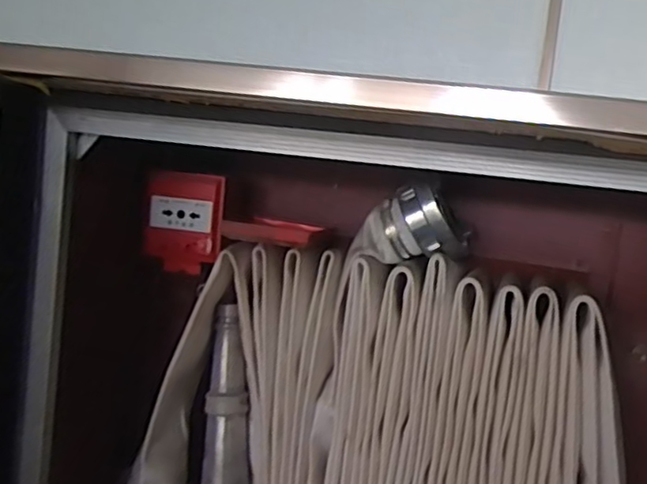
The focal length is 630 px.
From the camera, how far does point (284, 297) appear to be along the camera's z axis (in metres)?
0.657

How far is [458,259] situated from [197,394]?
33.8 cm

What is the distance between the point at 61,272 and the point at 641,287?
0.578m

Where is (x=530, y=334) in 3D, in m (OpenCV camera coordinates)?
(0.199, 0.089, 0.591)

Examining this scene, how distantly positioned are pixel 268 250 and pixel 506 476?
328mm

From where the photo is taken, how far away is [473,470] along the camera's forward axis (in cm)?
61.3

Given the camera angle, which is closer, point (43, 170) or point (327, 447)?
point (43, 170)

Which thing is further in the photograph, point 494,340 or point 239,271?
point 239,271

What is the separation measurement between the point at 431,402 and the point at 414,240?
0.535 ft

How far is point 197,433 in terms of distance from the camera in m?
0.726

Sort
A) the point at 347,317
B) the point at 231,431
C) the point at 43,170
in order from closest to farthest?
the point at 43,170, the point at 347,317, the point at 231,431

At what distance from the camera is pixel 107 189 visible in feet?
2.134

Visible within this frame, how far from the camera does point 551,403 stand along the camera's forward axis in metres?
0.595

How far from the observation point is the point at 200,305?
674 mm

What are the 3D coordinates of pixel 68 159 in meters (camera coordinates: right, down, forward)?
(-0.225, -0.073, 0.583)

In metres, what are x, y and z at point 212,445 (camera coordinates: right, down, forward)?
(-0.120, 0.225, 0.707)

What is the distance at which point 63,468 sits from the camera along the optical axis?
24.51 inches

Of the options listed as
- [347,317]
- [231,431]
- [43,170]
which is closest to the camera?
[43,170]

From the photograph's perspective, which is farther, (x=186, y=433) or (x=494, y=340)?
(x=186, y=433)

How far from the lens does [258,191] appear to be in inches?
30.63

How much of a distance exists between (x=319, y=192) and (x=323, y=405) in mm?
261

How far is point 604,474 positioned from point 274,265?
38.4 centimetres

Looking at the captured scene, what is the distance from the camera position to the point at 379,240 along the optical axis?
64.7 centimetres
